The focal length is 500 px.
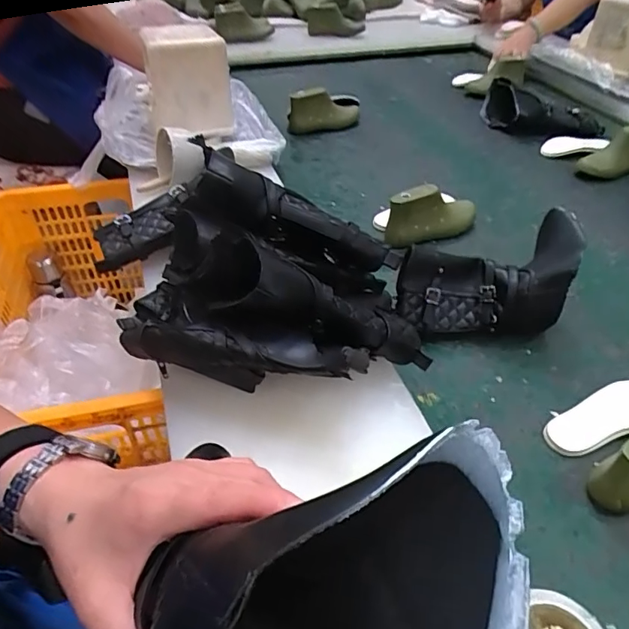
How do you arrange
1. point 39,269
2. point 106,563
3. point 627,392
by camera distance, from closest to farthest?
point 106,563, point 627,392, point 39,269

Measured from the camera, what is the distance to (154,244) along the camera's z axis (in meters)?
0.64

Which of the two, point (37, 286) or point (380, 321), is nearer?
point (380, 321)

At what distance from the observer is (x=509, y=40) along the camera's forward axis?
1413 millimetres

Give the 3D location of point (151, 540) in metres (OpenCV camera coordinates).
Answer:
(-0.071, 0.098, 0.217)

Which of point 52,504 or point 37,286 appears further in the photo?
point 37,286

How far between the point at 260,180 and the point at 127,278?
76.8 centimetres

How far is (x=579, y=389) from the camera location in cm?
59.2

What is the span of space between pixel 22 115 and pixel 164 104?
424 mm

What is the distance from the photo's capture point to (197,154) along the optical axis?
0.74 meters

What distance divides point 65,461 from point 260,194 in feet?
1.03

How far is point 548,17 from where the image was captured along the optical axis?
144.1 cm

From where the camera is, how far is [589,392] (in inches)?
22.99

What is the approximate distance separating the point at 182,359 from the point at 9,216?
2.483 feet

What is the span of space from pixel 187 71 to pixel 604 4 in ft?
3.56

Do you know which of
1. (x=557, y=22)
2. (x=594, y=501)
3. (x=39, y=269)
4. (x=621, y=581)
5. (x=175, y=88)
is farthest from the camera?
(x=557, y=22)

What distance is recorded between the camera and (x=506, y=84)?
3.775ft

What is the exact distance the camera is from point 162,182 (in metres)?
0.79

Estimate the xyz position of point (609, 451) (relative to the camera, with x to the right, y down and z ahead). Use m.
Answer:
(0.314, 0.146, 0.533)

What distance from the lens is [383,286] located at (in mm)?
574

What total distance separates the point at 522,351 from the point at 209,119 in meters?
0.65

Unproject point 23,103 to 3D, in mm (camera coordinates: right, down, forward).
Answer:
(-630, -458, 1084)

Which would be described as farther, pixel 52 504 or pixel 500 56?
pixel 500 56
